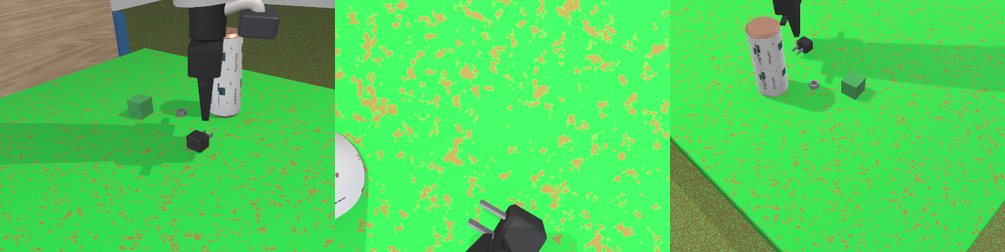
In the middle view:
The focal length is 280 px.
The left/right displacement of the plug relative to the tool tip is 1.0 centimetres right.
Projected onto the approach axis, the distance from the fingertips to the plug comes to 1.8 centimetres.
